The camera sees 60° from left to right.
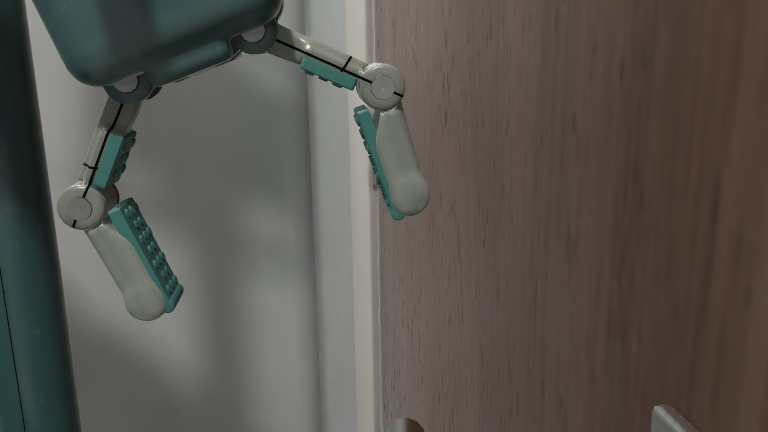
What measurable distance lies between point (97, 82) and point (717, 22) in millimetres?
144

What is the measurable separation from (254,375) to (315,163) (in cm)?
36.5

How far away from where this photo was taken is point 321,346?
112.0 centimetres

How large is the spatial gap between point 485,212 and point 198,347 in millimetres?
818

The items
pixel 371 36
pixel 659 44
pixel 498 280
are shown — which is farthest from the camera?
pixel 371 36

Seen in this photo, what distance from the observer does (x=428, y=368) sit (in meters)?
0.520

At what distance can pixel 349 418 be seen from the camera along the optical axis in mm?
1038

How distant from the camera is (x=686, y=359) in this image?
0.152 m

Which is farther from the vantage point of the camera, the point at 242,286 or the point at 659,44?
the point at 242,286

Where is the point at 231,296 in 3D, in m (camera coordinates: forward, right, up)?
(1.047, -0.241, -0.127)

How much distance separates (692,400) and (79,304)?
37.35 inches

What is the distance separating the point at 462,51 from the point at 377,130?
0.191 m

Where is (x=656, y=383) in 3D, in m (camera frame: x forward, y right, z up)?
(0.166, 0.068, -0.042)

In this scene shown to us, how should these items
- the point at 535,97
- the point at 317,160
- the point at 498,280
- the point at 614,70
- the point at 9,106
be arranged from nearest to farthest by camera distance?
the point at 614,70, the point at 535,97, the point at 498,280, the point at 9,106, the point at 317,160

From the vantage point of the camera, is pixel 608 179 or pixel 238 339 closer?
pixel 608 179

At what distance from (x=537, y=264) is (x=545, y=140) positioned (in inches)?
1.88

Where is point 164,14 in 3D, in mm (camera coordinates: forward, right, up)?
(161, -53, 49)

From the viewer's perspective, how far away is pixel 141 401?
1.017m

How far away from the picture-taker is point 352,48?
2.760 ft

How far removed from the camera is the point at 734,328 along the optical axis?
0.134 m

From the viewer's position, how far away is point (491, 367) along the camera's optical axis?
32.7 centimetres

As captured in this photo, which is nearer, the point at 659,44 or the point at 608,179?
the point at 659,44

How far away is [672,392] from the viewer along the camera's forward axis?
0.159 metres
